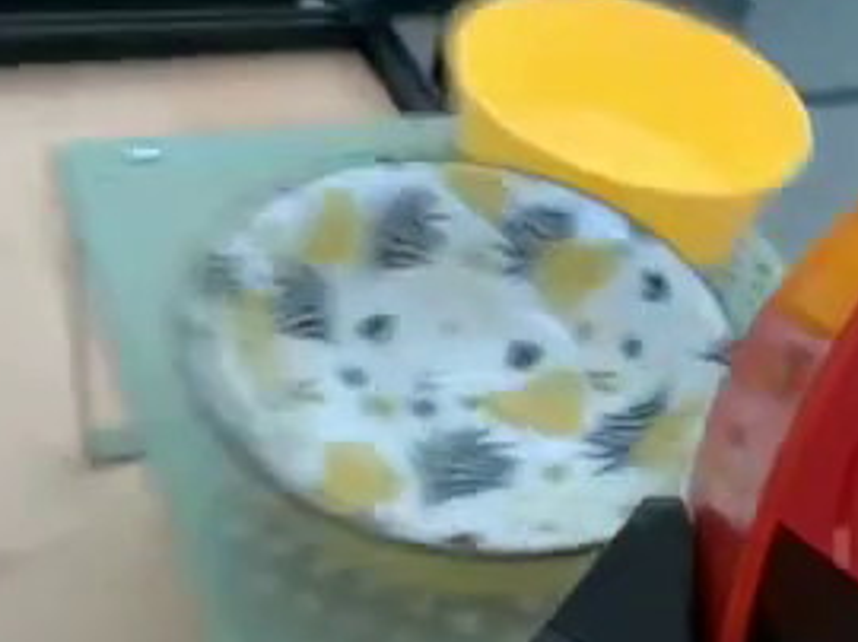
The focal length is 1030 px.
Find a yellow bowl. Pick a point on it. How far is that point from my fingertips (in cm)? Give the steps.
Where the fingertips would meet: pixel (684, 535), depth ≈ 10.9 cm
Yellow bowl: pixel (618, 100), depth ≈ 36.9 cm
Ahead = object depth - fingertip depth = 36.9 - 10.9 = 26.0 cm
Right of the fingertips ≈ 0.2 cm
Down from the fingertips ≈ -11.1 cm
Distance = √(ahead² + right² + down²) = √(26.0² + 0.2² + (-11.1)²) = 28.3 cm
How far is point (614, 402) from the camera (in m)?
0.263
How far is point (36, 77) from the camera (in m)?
0.548
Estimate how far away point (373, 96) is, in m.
0.615
